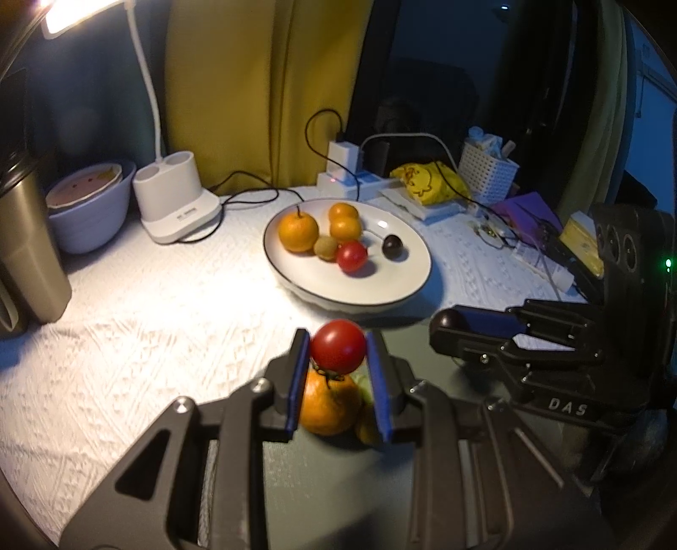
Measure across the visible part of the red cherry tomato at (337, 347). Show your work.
Actual size: about 2.5 cm
Endpoints: (330, 372), (347, 320)
Apparent size = sqrt((347 - 330)^2 + (372 - 320)^2) = 55 px
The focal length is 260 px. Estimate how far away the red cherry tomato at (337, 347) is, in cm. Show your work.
Depth = focal length * actual size / apparent size = 260 * 2.5 / 55 = 11.8 cm
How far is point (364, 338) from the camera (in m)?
0.119
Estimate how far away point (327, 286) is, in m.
0.246
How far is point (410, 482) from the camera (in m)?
0.126
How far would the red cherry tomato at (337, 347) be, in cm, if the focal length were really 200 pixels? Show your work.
Depth = focal length * actual size / apparent size = 200 * 2.5 / 55 = 9.1 cm
